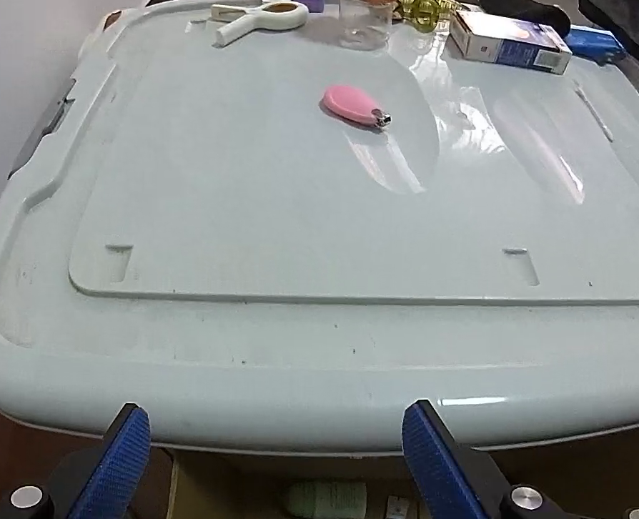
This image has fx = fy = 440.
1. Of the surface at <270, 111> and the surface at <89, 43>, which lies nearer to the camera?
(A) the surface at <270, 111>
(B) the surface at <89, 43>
(A) the surface at <270, 111>
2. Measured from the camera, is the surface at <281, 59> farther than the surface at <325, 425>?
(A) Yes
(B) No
(A) Yes
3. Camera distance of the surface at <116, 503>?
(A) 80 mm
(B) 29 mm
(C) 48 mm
(A) 80 mm
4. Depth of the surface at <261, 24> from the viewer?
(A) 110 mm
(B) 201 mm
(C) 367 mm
(C) 367 mm
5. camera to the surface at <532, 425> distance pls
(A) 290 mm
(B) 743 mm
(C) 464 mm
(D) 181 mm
(D) 181 mm
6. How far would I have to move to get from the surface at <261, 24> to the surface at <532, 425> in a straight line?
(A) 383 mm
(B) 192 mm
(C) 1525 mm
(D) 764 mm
(A) 383 mm
